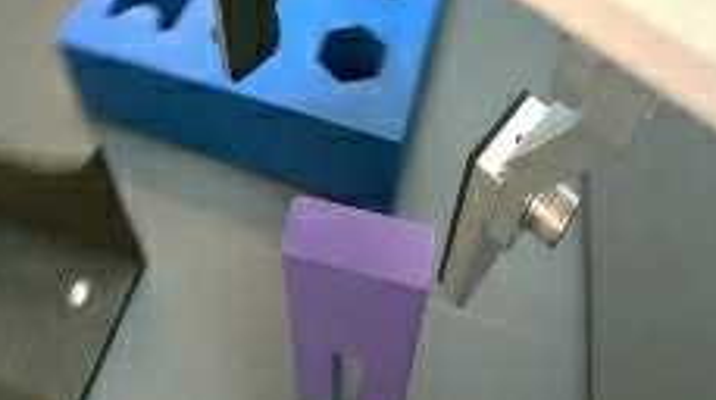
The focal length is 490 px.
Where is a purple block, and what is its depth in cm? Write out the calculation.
Location: (358, 282)
Opposite edges: (288, 299), (416, 327)
Size in the image = sqrt((416 - 288)^2 + (327 - 299)^2) = 131 px
Actual size: about 4.9 cm
Distance = focal length * actual size / size in the image = 490 * 4.9 / 131 = 18.3 cm
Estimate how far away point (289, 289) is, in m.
0.18
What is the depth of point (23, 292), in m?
0.28
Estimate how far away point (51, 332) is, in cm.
26.4
